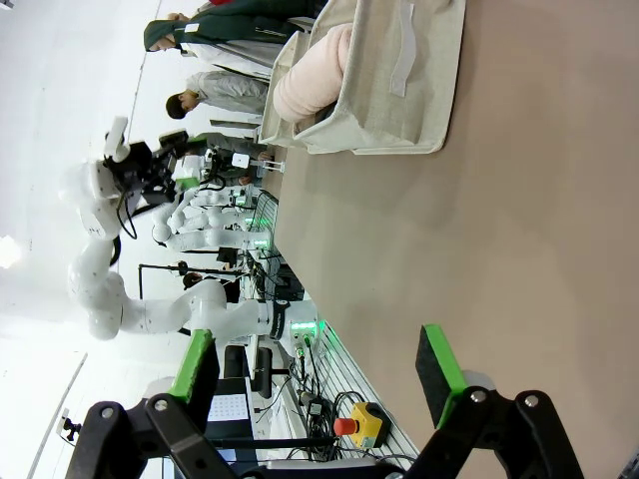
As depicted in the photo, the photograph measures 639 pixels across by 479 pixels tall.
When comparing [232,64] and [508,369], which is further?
[232,64]

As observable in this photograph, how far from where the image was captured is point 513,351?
258mm

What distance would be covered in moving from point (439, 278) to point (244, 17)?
2125 millimetres

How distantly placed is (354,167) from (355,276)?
19.8 cm

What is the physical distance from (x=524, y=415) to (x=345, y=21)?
59.6cm

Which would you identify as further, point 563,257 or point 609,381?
point 563,257

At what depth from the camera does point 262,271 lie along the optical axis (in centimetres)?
239.5

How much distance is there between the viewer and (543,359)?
22.8 cm

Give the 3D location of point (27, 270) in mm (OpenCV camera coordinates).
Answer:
(-4085, 345, 3842)

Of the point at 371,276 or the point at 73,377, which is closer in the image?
the point at 371,276

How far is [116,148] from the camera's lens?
19.85 inches

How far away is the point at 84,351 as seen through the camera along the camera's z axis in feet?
11.60

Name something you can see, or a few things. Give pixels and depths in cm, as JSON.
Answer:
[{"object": "basket", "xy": [398, 90], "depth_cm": 36.2}, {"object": "red emergency button", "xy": [359, 424], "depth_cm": 68.3}]

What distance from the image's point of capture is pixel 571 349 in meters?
0.20

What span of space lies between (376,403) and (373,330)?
0.33m

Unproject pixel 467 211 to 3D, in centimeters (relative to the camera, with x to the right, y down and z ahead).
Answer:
(14.6, -3.5, 33.8)

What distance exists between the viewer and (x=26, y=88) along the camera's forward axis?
3.47m

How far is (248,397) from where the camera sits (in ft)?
4.57
